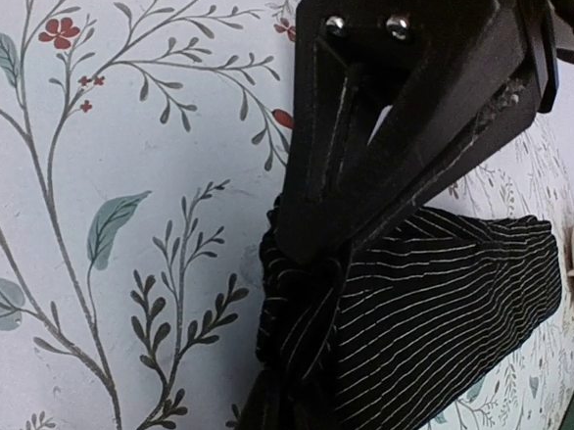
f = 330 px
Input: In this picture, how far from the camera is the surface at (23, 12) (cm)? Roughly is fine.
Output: 8 cm
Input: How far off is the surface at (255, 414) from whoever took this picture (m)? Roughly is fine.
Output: 0.07 m
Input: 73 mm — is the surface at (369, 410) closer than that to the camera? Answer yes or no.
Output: No
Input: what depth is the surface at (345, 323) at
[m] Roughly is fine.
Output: 0.11 m
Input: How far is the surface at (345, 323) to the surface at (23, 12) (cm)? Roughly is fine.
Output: 17 cm
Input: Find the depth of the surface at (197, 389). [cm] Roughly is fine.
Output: 9 cm
